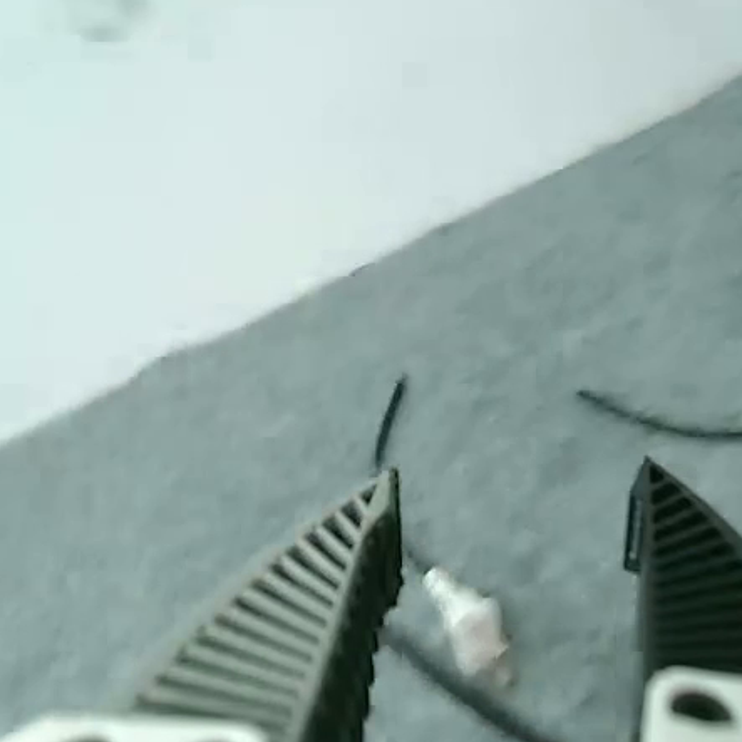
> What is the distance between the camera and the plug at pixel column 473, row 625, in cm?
25.1 centimeters.
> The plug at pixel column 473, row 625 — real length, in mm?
40 millimeters.
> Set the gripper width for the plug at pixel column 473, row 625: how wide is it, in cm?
1.8 centimeters.
